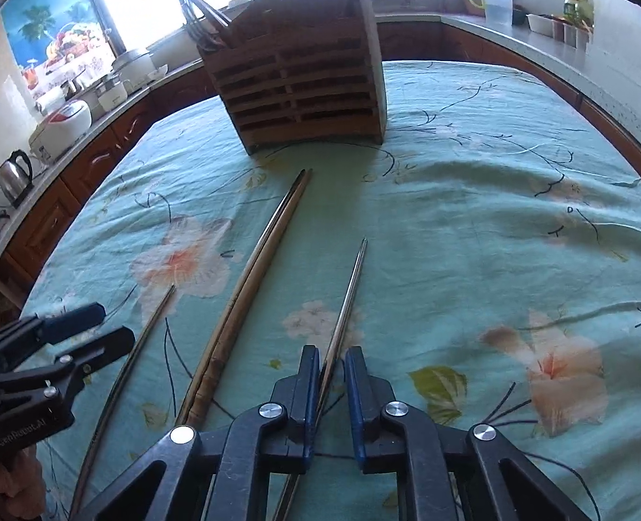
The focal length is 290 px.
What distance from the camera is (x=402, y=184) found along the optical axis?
190 mm

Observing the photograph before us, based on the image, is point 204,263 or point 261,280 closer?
point 261,280

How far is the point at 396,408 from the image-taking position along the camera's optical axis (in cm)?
7.1

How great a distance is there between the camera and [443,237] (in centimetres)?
15.4

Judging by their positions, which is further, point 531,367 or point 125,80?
point 125,80

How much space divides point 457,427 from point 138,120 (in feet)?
5.191

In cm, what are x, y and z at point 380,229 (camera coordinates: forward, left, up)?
(17.0, -3.6, 1.9)

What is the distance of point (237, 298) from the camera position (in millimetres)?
160

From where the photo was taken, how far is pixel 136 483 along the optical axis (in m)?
0.041

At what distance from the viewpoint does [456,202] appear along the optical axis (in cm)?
16.8

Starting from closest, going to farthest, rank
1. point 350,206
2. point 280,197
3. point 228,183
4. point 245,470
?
point 245,470, point 350,206, point 280,197, point 228,183

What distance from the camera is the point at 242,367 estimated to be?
0.136m

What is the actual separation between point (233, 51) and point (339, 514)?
30.2 cm

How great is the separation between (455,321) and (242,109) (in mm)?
241

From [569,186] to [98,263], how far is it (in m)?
0.429

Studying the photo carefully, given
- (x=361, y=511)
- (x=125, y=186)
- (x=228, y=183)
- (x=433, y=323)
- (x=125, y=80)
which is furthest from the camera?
(x=125, y=80)

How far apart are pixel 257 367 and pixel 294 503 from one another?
68mm

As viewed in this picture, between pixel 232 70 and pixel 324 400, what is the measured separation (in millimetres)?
251

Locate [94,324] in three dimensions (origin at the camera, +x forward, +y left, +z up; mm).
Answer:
(167, 173, -45)

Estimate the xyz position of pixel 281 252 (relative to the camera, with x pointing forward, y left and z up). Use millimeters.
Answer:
(177, 24, 5)

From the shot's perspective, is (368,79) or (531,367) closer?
(531,367)

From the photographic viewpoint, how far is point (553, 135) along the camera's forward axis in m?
0.198

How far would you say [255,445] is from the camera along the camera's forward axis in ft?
0.195
